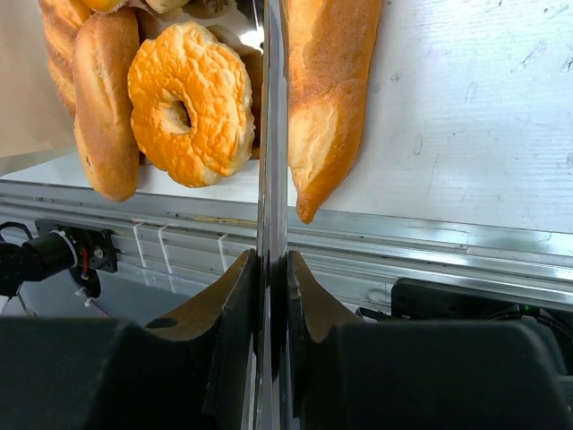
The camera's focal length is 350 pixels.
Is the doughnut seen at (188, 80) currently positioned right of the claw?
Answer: no
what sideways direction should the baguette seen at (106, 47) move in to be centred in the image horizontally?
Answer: right
